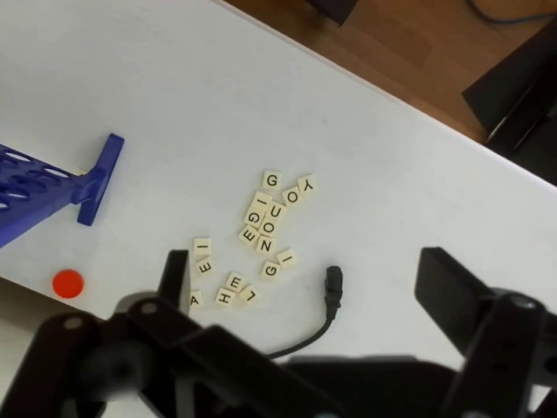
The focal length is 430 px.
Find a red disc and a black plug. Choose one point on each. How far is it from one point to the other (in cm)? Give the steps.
Red disc: at (68, 284), depth ~ 46.9 cm
Black plug: at (333, 289), depth ~ 46.8 cm
Gap in the image plane ~ 29.2 cm
Depth gap = 46.9 - 46.8 = 0.1 cm
Straight-line distance = sqrt(gap in the image plane**2 + depth gap**2) = sqrt(29.2**2 + 0.1**2) = 29.2 cm
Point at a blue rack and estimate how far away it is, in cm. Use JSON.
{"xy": [20, 211], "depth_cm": 28.0}
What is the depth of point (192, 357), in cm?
8.8
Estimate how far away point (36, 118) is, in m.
0.433
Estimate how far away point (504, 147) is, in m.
1.033
